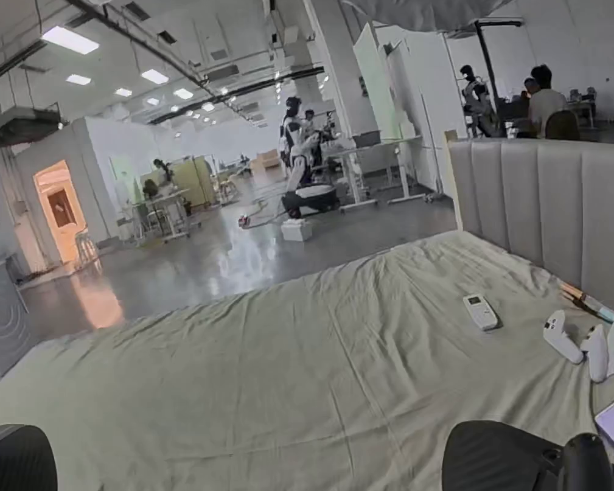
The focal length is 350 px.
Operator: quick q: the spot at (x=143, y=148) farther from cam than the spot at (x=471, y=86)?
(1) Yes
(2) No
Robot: 1
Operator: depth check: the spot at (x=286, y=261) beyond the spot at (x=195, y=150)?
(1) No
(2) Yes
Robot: 1
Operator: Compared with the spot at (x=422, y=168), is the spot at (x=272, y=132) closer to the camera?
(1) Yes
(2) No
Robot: 2
